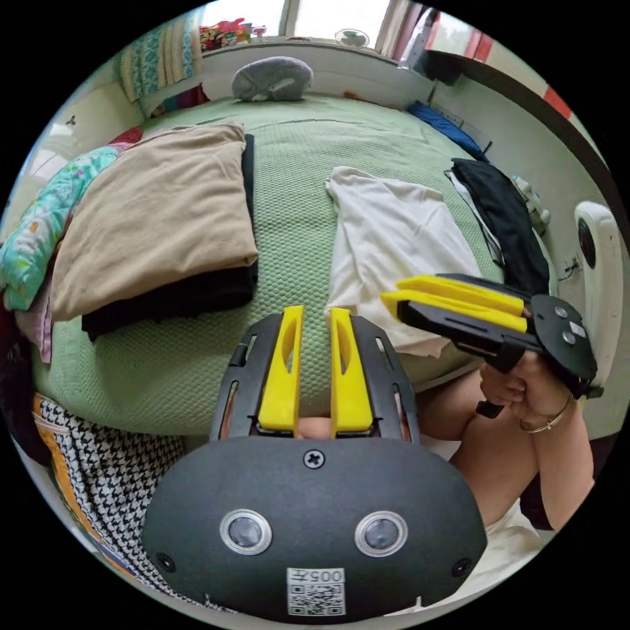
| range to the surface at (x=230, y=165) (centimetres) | 18.8 |
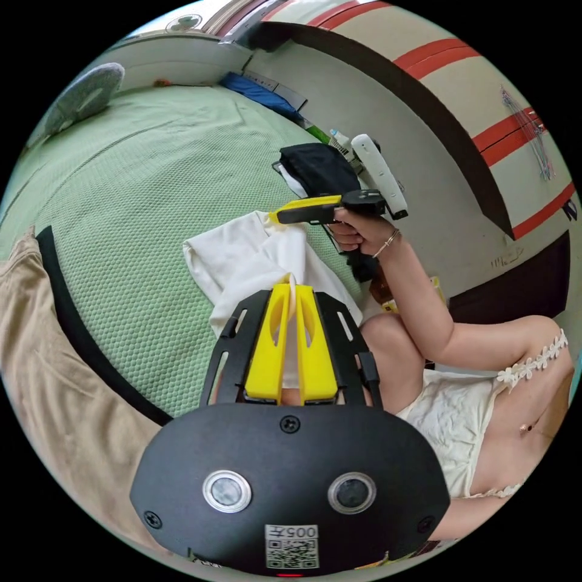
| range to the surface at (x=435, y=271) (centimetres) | 126.3 |
